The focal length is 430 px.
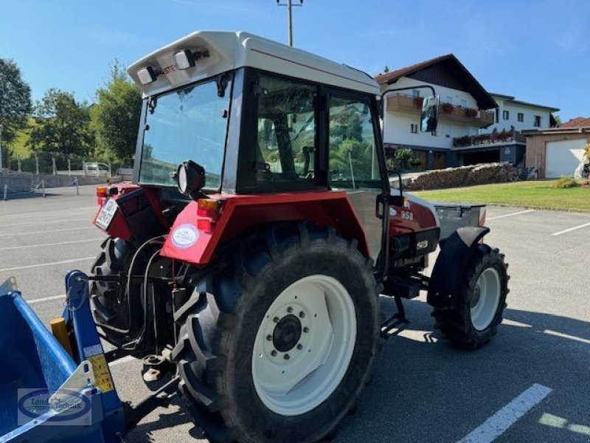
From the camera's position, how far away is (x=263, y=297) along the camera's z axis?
2.29 m

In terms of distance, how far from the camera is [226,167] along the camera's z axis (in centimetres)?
251

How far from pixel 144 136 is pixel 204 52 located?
1.17 metres

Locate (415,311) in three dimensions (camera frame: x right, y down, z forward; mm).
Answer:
(1414, 1060, 5039)

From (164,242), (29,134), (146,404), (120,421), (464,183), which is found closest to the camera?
(120,421)

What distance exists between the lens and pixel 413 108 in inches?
1325

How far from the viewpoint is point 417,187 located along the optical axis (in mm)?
24422

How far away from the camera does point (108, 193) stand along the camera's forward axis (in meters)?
3.49

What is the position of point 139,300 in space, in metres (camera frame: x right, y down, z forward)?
(-1.12, 0.57, 3.10)

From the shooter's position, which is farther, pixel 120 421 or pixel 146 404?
pixel 146 404

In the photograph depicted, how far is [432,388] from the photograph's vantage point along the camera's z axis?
328 cm

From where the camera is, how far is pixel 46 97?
47.3 meters

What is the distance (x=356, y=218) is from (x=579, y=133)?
3474cm

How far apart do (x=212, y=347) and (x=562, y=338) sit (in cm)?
377

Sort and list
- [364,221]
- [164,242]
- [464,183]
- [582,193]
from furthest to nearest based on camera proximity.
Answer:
[464,183]
[582,193]
[364,221]
[164,242]

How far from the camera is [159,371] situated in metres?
2.72

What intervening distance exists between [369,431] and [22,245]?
9233 mm

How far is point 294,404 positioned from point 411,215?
2113mm

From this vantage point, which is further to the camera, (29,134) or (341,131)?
(29,134)

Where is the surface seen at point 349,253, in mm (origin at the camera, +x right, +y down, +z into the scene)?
(338, 200, 2678)

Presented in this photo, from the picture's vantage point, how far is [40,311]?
4957mm

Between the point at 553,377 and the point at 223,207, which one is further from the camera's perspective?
the point at 553,377

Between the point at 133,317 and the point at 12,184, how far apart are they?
29117 mm
